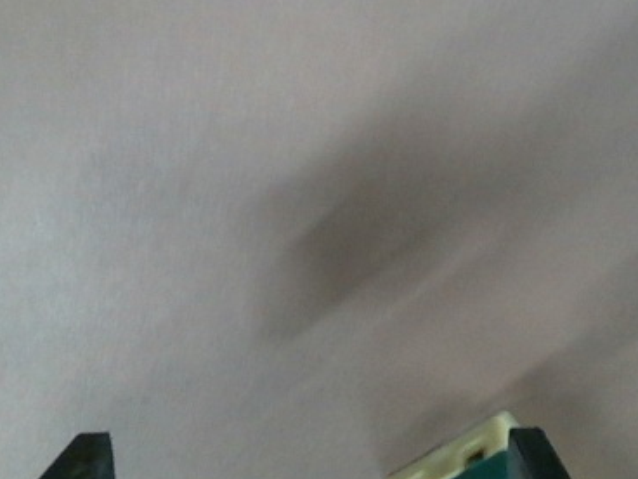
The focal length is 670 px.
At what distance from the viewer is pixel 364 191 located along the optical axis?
174 millimetres

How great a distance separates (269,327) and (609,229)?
0.313ft

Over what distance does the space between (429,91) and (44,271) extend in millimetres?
121

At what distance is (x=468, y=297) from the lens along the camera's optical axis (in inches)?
7.08

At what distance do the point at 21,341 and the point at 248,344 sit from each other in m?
0.070

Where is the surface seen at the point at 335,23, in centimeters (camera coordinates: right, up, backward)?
(0.4, 5.3, -16.1)

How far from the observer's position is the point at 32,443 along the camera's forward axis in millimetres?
221

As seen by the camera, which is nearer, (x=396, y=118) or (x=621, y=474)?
(x=396, y=118)

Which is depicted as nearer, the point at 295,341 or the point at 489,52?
the point at 489,52

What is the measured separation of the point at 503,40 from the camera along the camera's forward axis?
0.156 metres

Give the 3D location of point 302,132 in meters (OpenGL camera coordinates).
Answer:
(-0.004, 0.028, -0.172)

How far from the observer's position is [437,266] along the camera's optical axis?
178mm

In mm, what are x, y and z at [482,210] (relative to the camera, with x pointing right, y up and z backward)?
(42, 7, -171)

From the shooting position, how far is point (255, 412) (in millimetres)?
203

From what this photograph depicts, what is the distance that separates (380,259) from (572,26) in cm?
7.6

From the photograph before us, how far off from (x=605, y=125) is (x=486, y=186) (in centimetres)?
3.3

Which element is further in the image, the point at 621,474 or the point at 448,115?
the point at 621,474

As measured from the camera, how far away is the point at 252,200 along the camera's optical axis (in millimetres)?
180

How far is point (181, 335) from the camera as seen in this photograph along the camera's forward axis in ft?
0.650

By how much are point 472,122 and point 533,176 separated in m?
0.021

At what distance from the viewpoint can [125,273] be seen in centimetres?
19.4
